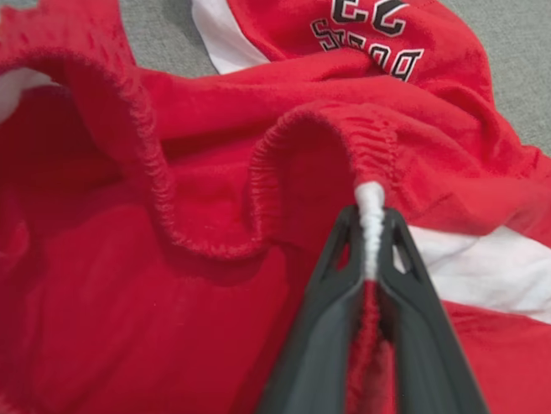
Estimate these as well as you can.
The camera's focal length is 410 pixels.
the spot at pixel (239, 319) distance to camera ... 14.9 cm
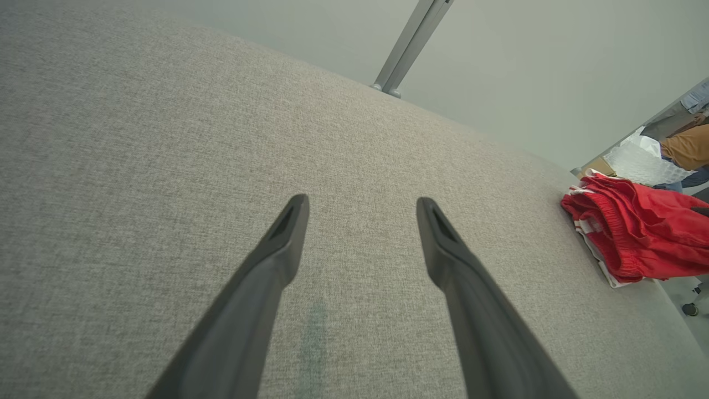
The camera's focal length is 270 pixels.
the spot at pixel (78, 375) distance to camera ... 9.8 cm
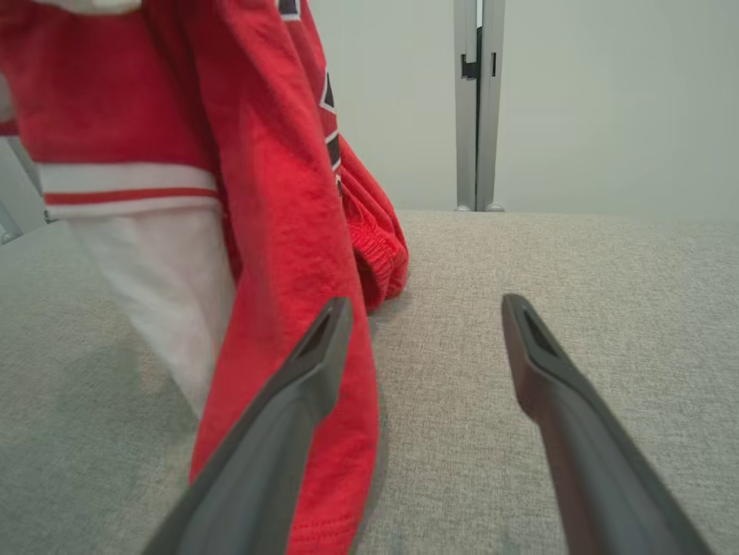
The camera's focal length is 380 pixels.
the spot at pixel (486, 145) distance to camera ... 64.3 cm
